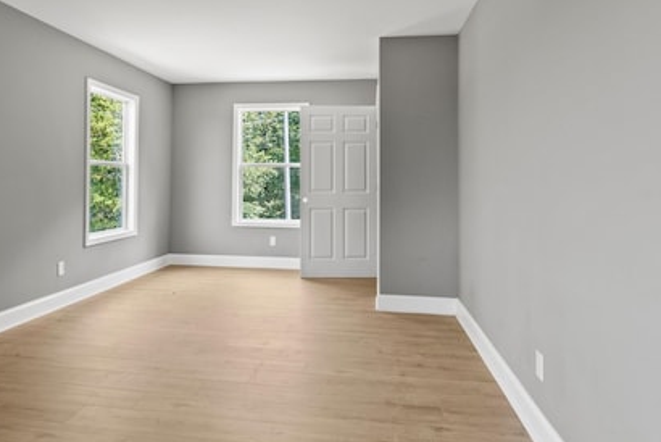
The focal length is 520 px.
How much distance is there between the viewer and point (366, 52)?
513 centimetres

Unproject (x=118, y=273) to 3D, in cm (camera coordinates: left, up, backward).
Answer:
(230, -56, -548)

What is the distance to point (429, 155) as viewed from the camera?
458 centimetres

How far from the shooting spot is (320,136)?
610cm

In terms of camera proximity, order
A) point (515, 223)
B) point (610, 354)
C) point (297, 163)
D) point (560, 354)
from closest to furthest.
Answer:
1. point (610, 354)
2. point (560, 354)
3. point (515, 223)
4. point (297, 163)

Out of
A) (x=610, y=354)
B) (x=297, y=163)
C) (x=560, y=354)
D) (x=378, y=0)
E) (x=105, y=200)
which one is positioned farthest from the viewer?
(x=297, y=163)

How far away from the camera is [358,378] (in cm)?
312

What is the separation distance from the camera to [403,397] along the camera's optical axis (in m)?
2.88

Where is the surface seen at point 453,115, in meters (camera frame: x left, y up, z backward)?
(-1.06, 0.93, -4.54)

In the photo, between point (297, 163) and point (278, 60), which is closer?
point (278, 60)

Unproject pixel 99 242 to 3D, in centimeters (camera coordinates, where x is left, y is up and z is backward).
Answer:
(234, -22, -507)

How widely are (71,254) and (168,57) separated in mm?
2223

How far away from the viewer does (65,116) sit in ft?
14.5

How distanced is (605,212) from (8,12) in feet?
13.6

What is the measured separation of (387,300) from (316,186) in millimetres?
1918

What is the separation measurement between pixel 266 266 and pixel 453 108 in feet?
10.8

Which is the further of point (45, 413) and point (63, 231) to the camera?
point (63, 231)

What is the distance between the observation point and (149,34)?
4.36 m

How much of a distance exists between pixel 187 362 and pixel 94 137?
3.04 m

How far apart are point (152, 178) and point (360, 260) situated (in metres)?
2.73

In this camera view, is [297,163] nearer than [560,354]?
No

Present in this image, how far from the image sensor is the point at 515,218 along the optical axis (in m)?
2.80

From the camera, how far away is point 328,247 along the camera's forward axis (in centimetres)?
618
